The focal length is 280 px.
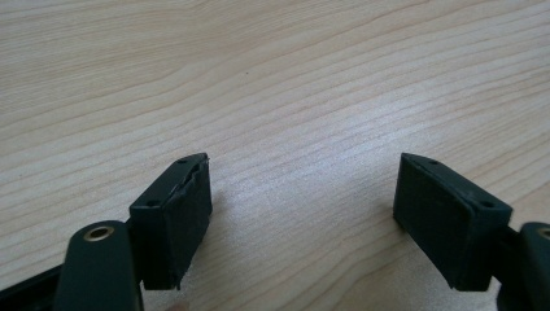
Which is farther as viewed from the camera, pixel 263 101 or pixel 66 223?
pixel 263 101

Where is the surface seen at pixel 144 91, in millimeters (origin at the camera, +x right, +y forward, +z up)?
(-63, 135, 31)

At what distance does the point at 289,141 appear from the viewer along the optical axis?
121 millimetres

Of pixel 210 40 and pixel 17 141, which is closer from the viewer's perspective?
pixel 17 141

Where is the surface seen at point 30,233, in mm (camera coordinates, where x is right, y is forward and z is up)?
(-89, 102, -28)

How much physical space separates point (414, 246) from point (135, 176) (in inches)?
4.29

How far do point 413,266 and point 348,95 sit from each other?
0.253 feet

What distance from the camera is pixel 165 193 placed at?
6.7 cm

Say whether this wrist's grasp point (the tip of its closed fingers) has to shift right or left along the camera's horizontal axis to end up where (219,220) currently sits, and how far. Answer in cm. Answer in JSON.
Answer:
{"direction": "left", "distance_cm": 3.0}

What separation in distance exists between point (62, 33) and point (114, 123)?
0.257 ft

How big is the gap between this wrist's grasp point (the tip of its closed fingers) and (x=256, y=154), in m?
0.020

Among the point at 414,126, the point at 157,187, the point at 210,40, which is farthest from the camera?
the point at 210,40

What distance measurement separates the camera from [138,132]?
0.404ft

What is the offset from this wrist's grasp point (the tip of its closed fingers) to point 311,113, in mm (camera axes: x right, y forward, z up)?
(7, 14, 27)

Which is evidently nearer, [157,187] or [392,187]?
[157,187]

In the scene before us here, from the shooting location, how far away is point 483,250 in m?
0.063

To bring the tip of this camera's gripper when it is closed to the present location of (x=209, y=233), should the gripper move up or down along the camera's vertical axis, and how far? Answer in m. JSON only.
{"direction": "down", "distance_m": 0.021}

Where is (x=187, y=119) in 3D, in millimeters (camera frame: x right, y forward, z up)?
(-39, 126, 16)

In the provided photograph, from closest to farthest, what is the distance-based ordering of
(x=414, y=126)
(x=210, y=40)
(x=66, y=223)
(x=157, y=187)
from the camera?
1. (x=157, y=187)
2. (x=66, y=223)
3. (x=414, y=126)
4. (x=210, y=40)

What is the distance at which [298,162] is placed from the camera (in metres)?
0.116

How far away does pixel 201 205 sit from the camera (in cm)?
8.3

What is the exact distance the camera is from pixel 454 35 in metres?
0.154

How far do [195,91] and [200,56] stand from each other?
2.4 cm

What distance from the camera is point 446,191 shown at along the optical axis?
0.068 m

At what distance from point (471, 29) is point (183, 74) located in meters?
0.159

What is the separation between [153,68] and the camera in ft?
0.468

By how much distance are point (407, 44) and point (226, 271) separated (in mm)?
143
